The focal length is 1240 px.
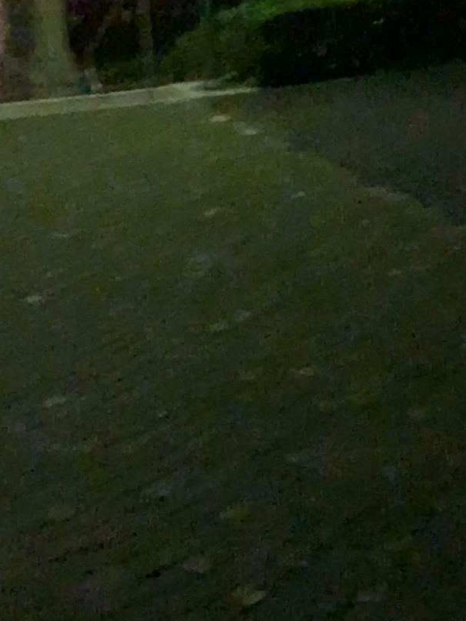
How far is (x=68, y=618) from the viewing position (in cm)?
312

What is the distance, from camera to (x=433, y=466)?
3.81 metres

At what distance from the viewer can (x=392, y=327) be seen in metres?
4.97

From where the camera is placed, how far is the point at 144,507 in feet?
12.0

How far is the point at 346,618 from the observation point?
10.1ft

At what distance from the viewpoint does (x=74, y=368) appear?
4.73m

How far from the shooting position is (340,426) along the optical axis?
4123 millimetres
